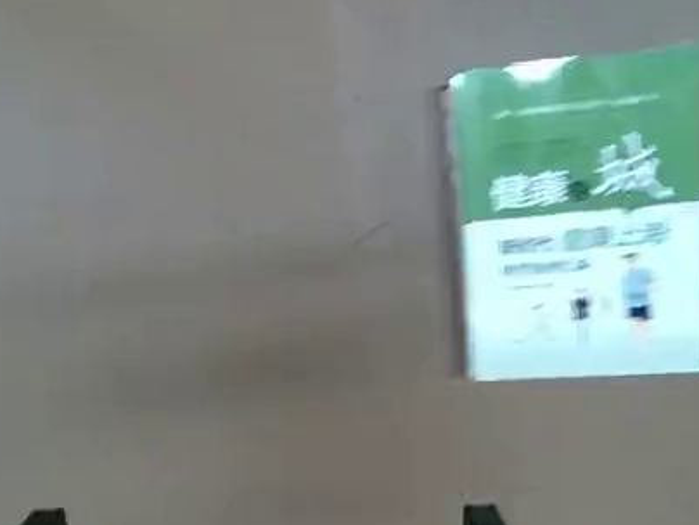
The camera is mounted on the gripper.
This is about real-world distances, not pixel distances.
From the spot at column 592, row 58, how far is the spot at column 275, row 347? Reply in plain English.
Estimated: 34.3 cm.

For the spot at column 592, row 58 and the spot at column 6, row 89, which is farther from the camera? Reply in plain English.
The spot at column 6, row 89, it's more distant.

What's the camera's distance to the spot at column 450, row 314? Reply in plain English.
It's 57.5 cm away.

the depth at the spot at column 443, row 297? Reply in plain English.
Roughly 57.4 cm.

